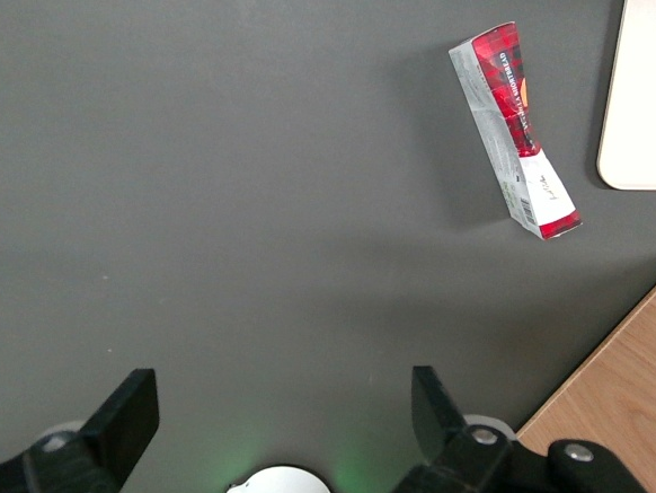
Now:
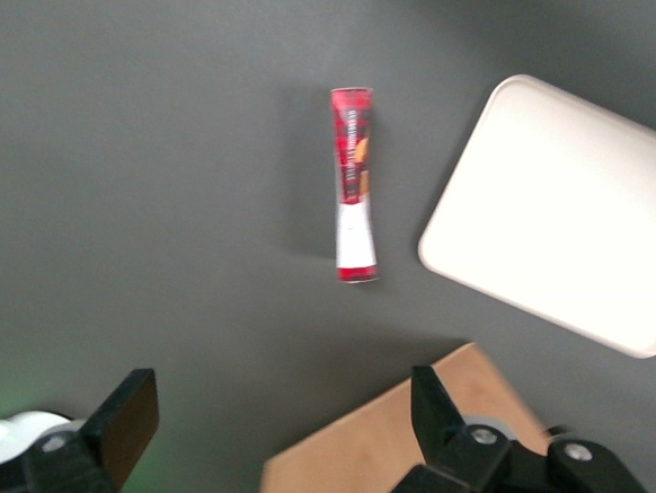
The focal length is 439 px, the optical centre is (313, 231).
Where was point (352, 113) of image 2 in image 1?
[502, 56]
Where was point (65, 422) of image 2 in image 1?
[293, 470]
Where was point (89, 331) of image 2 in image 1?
[283, 379]
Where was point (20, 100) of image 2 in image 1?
[143, 188]
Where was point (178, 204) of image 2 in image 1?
[326, 226]
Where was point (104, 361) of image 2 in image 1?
[307, 402]
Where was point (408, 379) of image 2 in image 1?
[632, 314]
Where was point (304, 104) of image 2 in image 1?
[420, 72]
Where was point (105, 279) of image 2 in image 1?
[281, 325]
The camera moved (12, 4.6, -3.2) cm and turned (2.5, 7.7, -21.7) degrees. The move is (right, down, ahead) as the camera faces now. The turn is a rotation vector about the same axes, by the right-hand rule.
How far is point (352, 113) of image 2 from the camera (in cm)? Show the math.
In image 1: (502, 56)
Lens distortion: small
Corrected for the turn = (502, 56) rotated by (-2.5, -7.7, 21.7) degrees = (478, 152)
Disparity in x = 478 − 352 = 126 px
Pixels from centre = 478 − 313 = 165 px
Depth = (focal length × move right − pixels from centre × move ahead) / disparity = (439 × 12 − 165 × (-3.2)) / 126 = (5268 − (-528)) / 126 = 5796 / 126 = 46.0 cm
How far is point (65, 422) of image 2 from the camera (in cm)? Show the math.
In image 1: (293, 470)
Lens distortion: small
Corrected for the turn = (293, 470) rotated by (-2.5, -7.7, 21.7) degrees = (137, 465)
Disparity in x = 137 − 65 = 72 px
Pixels from centre = 137 − 313 = -176 px
Depth = (focal length × move right − pixels from centre × move ahead) / disparity = (439 × 12 − (-176) × (-3.2)) / 72 = (5268 − 563.2) / 72 = 4704.8 / 72 = 65.3 cm
